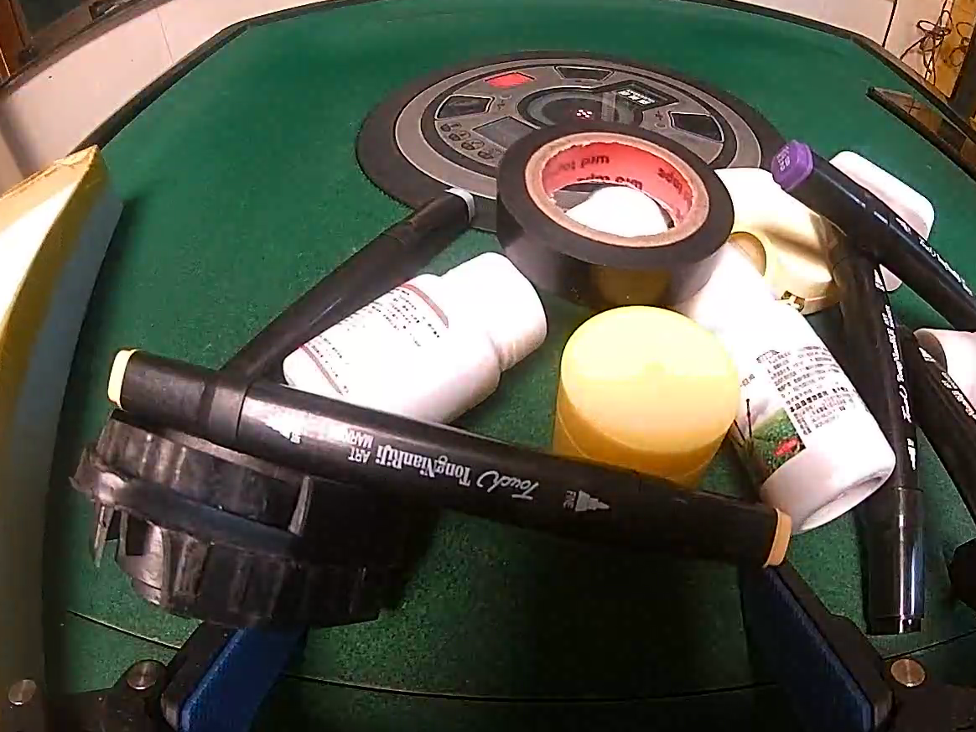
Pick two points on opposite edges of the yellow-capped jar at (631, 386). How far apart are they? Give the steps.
Physical span ≈ 3.7 cm
Edges: (558, 368), (738, 414)
Apparent span = √((738 - 558)² + (414 - 368)²) = 186 px
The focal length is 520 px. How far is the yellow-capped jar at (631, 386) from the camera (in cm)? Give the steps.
Distance = focal length · physical span / apparent span = 520 · 3.7 / 186 = 10.3 cm
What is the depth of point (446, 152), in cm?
21.2
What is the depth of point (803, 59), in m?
0.359
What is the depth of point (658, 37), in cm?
34.6
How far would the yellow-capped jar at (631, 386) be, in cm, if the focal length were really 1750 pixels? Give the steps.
Distance = focal length · physical span / apparent span = 1750 · 3.7 / 186 = 34.8 cm
